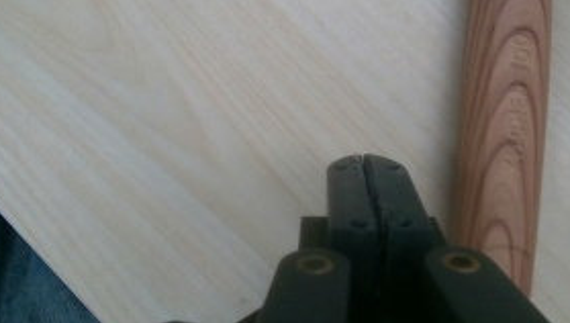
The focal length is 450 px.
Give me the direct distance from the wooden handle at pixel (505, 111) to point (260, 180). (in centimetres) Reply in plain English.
About 7.2 cm apart.
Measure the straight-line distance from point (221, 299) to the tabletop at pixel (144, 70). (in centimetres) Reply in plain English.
Around 7.4 cm, point to point.
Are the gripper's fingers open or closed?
The gripper is closed.
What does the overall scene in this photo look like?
A dark gripper reaches in from the bottom edge over a pale surface with a wood-grain pattern. To the right lies a long reddish-brown wooden piece with visible grain and some faint lettering pressed into it. A bit of blue denim-like fabric shows in the lower left corner.
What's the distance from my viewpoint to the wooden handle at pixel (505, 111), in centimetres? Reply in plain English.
I'd say 11.6 cm.
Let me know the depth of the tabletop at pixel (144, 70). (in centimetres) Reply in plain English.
14.0 cm, roughly.
